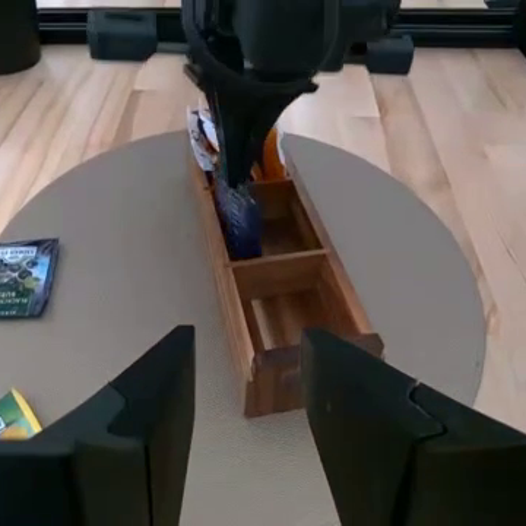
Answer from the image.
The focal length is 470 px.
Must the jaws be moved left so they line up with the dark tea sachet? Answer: yes
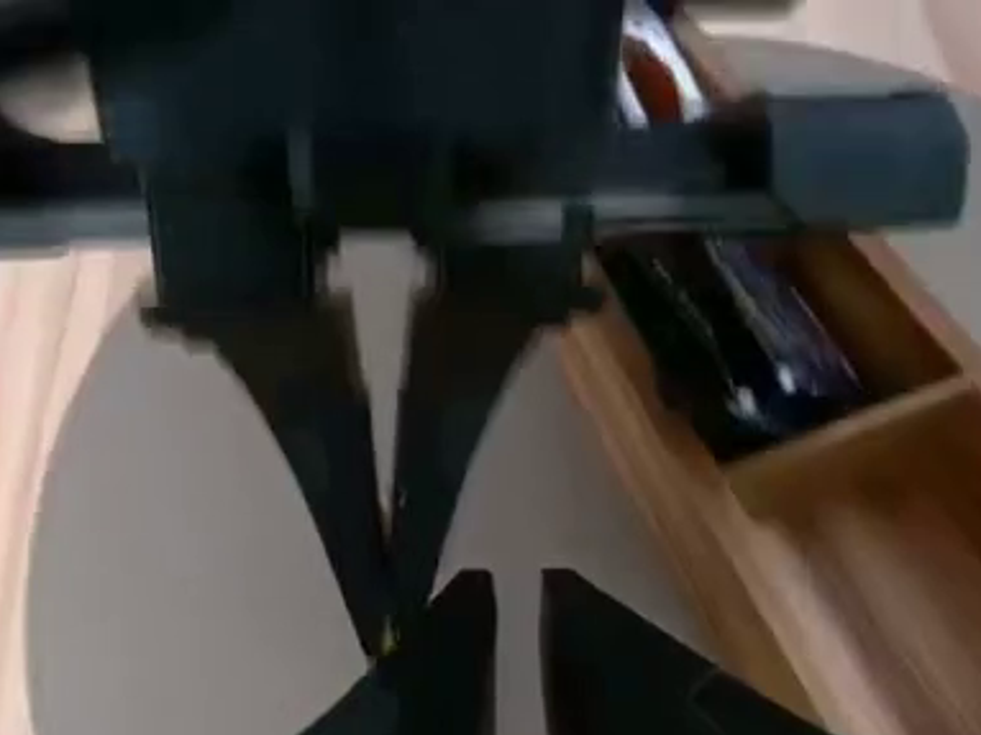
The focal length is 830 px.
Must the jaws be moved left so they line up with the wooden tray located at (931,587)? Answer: no
